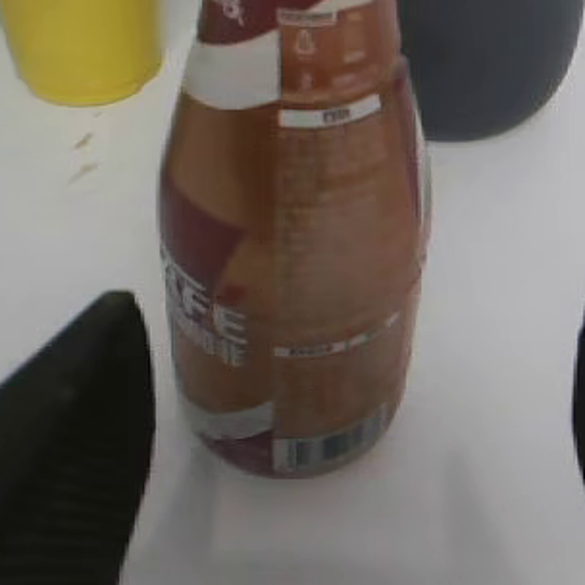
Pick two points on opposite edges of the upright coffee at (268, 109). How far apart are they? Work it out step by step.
Physical size: about 4.4 cm
Opposite edges: (176, 109), (418, 109)
Size in the image = 418 - 176 = 242 px
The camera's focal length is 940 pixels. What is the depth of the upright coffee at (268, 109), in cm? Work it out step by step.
Distance from the camera = focal length * physical size / size in the image = 940 * 4.4 / 242 = 17.1 cm
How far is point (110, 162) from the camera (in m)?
0.294
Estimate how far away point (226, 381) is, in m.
0.193
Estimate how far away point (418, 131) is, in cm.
18.0
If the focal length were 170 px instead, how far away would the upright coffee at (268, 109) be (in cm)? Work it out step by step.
Distance from the camera = focal length * physical size / size in the image = 170 * 4.4 / 242 = 3.1 cm
